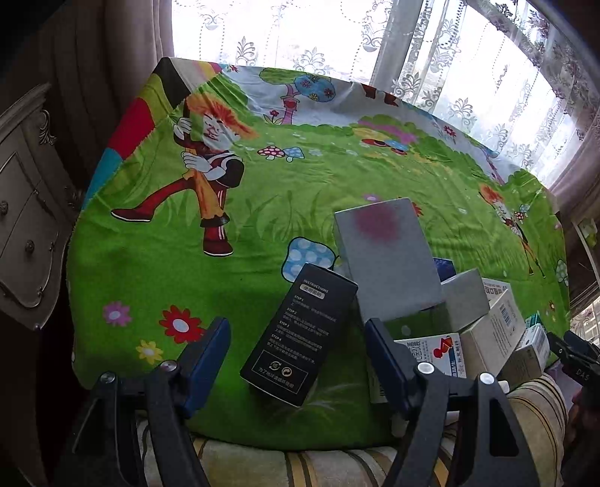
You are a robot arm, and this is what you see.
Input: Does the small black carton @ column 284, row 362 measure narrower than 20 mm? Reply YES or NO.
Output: NO
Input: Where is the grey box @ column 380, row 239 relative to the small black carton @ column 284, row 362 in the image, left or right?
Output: right
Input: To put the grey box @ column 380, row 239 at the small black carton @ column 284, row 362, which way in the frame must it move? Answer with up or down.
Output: down
